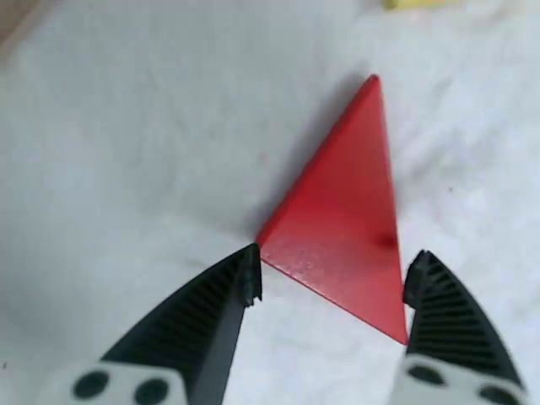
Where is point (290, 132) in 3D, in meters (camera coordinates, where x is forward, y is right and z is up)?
(0.121, 0.004, 0.022)

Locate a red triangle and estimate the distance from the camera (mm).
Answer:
[346,219], 127 mm

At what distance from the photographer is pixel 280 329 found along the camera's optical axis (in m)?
0.142

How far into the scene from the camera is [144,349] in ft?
0.271

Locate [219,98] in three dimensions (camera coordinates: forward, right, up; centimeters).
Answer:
(11.7, -1.8, 3.2)

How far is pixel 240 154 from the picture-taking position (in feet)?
0.402

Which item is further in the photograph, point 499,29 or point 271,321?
point 271,321

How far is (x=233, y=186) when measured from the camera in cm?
12.5

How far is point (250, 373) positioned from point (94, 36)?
12.7 centimetres

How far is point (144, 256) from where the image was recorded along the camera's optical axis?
5.15 inches

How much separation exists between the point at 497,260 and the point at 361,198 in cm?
5.8

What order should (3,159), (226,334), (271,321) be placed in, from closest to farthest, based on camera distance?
(226,334), (3,159), (271,321)

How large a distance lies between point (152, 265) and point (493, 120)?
0.405 ft

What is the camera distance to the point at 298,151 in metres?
0.123

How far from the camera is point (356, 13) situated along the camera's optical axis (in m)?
0.113

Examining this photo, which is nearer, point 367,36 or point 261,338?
point 367,36

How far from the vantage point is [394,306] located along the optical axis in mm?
138
